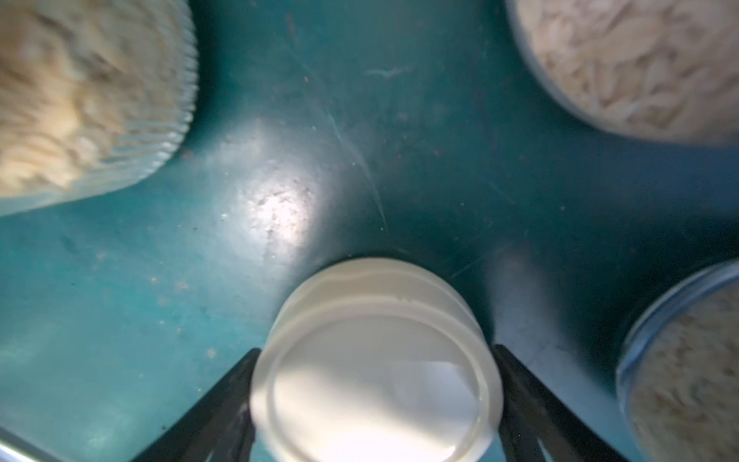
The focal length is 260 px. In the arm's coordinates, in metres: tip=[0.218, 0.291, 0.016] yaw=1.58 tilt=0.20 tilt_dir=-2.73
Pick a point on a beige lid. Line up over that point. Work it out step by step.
Beige lid: at (375, 379)
Spot straight below the gripper: (371, 364)
Error right in the image ≈ 0.002 m
Error up in the image ≈ 0.011 m (as if seen from straight overhead; perspective puts the point's pixel below the landing spot)
Image right, in the arm's axes = (cos(yaw), sin(yaw)) = (cos(1.58), sin(1.58)) = (-0.009, 1.000)
Image up, in the arm's axes = (-sin(yaw), cos(yaw)) = (-1.000, -0.009)
Move = error right × image right + error up × image up = 0.002 × (-0.009, 1.000) + 0.011 × (-1.000, -0.009) = (-0.011, 0.002) m
Goal = tip + move = (0.218, 0.291) + (-0.011, 0.002) = (0.207, 0.293) m
Distance to move = √((-0.011)² + 0.002²) = 0.011 m
Lined up to begin with (within 0.02 m)? 0.011 < 0.02, so yes
